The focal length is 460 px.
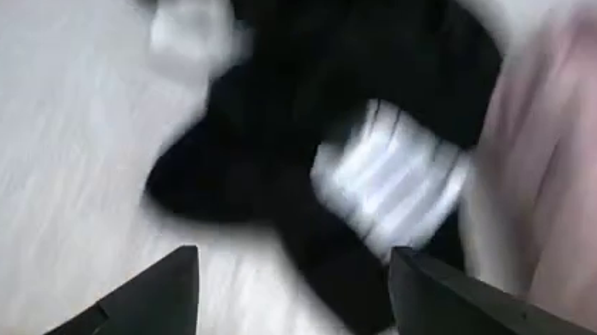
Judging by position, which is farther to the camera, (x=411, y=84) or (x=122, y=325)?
(x=411, y=84)

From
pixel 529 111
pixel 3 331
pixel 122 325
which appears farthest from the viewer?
pixel 529 111

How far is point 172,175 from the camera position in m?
0.334

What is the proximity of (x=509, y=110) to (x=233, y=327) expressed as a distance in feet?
0.925

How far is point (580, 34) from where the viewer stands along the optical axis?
390 mm

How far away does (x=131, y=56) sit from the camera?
38.5 cm

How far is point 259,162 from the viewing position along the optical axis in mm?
338

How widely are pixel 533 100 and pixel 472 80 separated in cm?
5.1

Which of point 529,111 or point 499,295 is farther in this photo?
point 529,111

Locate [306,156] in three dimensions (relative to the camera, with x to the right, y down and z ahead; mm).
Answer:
(5, -8, 355)

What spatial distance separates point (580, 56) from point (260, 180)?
0.846 feet

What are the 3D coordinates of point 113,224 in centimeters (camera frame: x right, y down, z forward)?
(-13.9, 4.3, 33.3)

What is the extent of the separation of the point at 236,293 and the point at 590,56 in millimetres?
317

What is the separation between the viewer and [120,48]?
385 mm

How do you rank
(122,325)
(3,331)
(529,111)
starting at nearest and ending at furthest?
(122,325), (3,331), (529,111)

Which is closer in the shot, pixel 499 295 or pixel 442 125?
pixel 499 295

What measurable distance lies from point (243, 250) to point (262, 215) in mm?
37

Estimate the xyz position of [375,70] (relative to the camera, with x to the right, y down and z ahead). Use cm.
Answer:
(5.8, -7.4, 36.9)

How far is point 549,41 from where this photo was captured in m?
0.393

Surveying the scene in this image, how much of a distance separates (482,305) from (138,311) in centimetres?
5.5

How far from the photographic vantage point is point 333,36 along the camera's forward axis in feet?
1.186

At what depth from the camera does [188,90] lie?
38.4 centimetres

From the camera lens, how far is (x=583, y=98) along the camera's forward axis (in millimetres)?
350
